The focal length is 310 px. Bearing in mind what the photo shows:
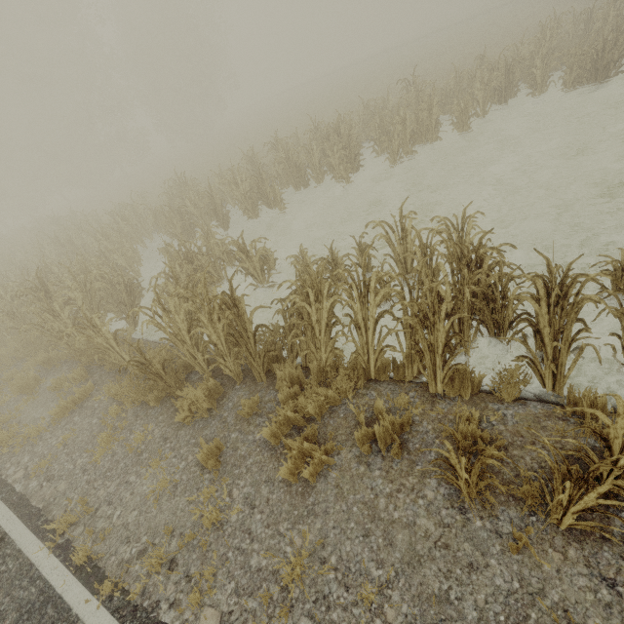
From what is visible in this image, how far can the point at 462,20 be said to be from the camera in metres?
33.8

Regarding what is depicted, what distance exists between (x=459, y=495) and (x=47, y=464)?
21.0 feet

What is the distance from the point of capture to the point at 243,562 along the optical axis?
3211 millimetres

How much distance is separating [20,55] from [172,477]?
113ft

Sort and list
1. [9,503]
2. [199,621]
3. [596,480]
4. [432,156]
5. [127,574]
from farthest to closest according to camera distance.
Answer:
1. [432,156]
2. [9,503]
3. [127,574]
4. [199,621]
5. [596,480]

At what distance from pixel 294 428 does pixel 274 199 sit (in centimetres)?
910

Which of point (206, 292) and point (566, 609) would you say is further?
point (206, 292)

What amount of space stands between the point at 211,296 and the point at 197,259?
4052 millimetres

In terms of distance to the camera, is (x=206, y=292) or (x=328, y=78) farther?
(x=328, y=78)

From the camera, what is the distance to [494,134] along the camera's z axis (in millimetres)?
11094

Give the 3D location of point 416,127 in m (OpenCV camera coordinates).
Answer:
(3.79, -6.68, 11.27)

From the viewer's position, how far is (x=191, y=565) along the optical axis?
11.0 feet

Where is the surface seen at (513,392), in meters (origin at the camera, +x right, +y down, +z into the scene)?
(2.33, 0.93, 3.61)

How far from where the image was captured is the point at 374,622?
2.56 metres

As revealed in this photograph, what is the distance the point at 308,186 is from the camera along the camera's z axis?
40.9 feet

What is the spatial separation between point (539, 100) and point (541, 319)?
40.1 ft

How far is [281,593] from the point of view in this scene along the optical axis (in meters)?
2.91

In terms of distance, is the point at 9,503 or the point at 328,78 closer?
the point at 9,503

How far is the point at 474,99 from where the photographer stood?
36.8ft

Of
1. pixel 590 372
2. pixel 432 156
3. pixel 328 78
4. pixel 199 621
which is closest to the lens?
pixel 199 621

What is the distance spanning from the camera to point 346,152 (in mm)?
11273

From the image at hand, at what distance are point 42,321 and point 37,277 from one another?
5.29 feet
